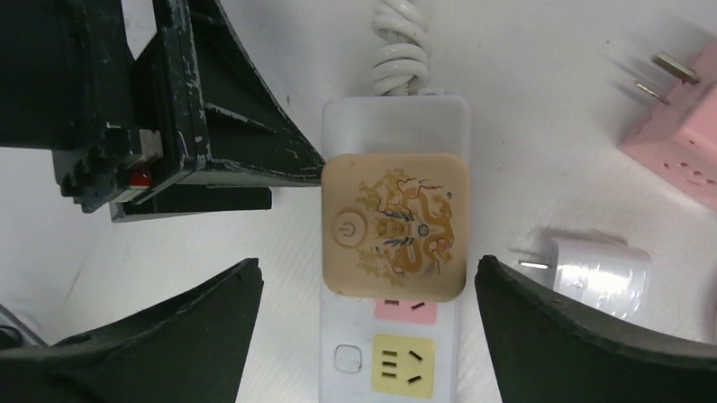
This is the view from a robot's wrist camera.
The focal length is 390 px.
**Must the jaws be moved left so they line up with the white adapter near (600, 268)?
a: No
b: Yes**
a: No

**I need to know which of the beige cube plug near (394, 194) and the pink adapter near (690, 143) is closer to the gripper fingertips.
a: the beige cube plug
b: the pink adapter**
a: the beige cube plug

**From this vantage point, how far off is the white adapter near (600, 268)?
a: 2.8cm
b: 18.6cm
c: 5.2cm
d: 9.9cm**
b: 18.6cm

